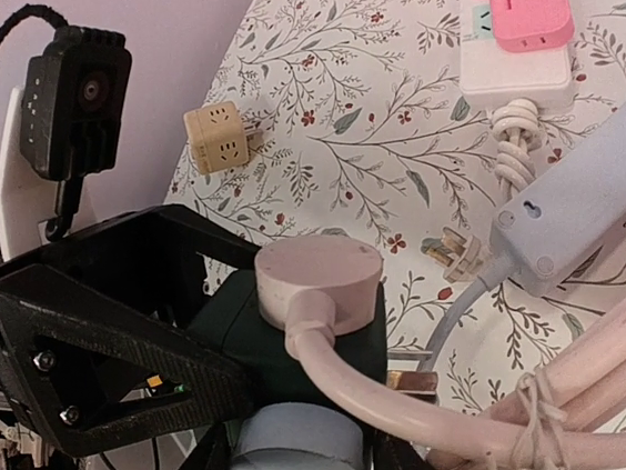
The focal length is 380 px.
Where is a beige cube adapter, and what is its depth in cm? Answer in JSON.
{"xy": [214, 126], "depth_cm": 37.0}
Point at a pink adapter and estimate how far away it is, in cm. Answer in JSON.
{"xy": [531, 9], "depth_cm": 17.6}
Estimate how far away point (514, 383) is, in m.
0.198
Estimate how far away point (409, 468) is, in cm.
6.6
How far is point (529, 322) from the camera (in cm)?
20.0
